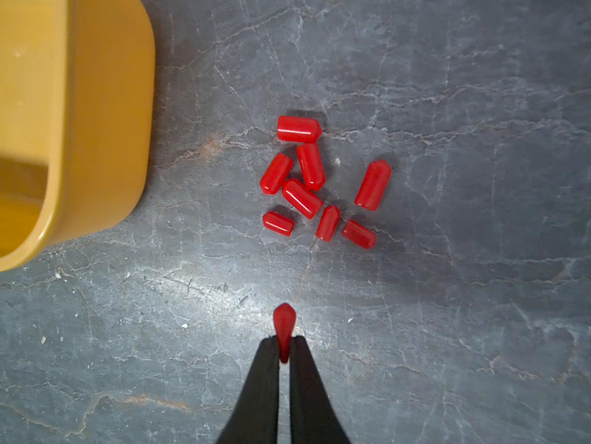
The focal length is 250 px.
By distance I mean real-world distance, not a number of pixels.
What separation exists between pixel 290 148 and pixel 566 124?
0.432 ft

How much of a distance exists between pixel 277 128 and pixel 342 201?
0.05 meters

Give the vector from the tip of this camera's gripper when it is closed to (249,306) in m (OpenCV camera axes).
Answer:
(-0.025, 0.002, 0.061)

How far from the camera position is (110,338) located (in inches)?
7.07

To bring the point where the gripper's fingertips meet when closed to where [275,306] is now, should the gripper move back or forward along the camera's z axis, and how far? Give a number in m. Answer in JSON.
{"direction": "forward", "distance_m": 0.059}

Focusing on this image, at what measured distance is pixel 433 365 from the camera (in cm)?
14.4

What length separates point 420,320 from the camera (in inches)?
5.60

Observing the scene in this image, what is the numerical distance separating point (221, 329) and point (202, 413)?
0.202ft

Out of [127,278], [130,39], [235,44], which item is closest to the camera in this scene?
[130,39]

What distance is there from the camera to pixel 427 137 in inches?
5.16

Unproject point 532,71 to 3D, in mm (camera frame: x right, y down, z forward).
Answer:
(112, -66, 121)

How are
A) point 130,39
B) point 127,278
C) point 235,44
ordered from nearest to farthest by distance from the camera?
1. point 130,39
2. point 235,44
3. point 127,278

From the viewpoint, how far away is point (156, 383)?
0.18 meters

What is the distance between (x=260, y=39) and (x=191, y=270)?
13.9 cm

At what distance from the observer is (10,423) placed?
0.681 ft

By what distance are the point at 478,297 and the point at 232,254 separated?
138 millimetres

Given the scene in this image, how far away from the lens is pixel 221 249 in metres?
0.16

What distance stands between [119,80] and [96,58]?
0.02m

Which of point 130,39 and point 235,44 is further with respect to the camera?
point 235,44

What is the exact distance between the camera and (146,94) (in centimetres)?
13.7

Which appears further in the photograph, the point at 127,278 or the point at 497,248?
the point at 127,278

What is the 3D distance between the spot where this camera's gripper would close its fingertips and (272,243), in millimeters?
66

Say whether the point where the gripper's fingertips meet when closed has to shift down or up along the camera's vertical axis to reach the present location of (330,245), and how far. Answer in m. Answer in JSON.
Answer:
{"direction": "up", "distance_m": 0.036}

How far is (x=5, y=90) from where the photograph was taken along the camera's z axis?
167mm

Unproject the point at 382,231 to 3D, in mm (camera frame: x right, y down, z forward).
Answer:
(48, 5, 140)

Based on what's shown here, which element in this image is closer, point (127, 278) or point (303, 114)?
point (303, 114)

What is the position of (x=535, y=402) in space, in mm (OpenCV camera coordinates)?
(124, 87, 138)
